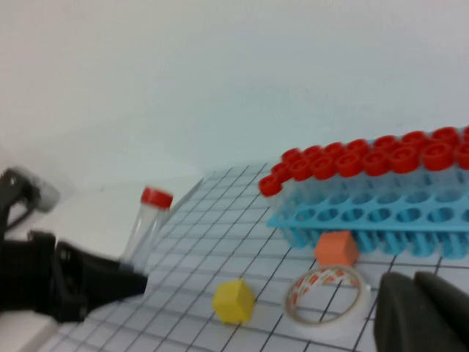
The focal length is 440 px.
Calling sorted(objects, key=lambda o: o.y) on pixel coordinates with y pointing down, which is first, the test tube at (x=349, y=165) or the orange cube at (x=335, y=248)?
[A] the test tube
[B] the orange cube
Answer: [A] the test tube
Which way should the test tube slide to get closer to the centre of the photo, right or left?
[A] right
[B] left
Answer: [B] left
